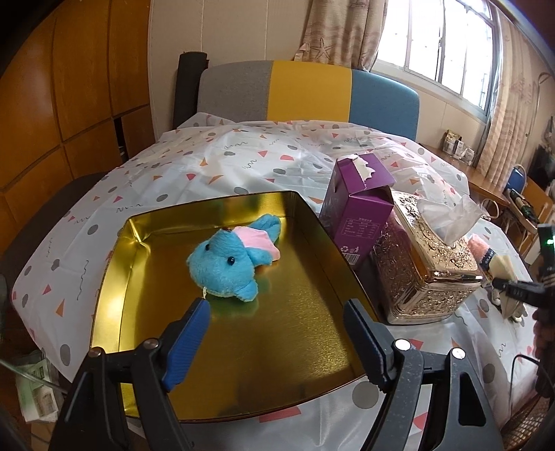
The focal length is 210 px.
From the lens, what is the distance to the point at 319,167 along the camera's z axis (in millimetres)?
564

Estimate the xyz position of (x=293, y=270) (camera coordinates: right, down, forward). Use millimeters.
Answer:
(24, 36, 279)

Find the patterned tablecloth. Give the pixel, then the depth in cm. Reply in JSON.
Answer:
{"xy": [243, 156], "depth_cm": 51.3}

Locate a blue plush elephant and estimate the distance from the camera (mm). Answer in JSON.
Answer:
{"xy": [231, 260], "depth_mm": 215}

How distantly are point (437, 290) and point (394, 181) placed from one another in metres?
0.127

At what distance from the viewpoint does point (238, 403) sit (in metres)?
0.155

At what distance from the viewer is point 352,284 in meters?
0.214

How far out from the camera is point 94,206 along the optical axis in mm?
396

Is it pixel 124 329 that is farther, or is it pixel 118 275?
pixel 118 275

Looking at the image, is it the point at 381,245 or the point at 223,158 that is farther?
the point at 223,158

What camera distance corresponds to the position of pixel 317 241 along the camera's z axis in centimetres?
28.4

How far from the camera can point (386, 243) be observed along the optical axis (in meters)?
0.246

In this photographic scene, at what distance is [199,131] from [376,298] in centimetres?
89.0

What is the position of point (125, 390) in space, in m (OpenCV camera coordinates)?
(-0.160, 0.157, 0.141)

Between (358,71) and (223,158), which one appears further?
(358,71)

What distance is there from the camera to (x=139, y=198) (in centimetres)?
40.4

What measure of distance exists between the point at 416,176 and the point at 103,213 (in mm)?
799

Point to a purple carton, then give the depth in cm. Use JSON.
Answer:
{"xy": [361, 198], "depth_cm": 21.1}

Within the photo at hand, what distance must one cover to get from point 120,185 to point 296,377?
1.993 feet

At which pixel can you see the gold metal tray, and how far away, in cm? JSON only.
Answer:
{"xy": [114, 278], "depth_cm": 21.3}

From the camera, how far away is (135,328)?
0.201 m

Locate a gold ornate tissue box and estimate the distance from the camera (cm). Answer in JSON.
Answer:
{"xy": [427, 264], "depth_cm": 17.6}
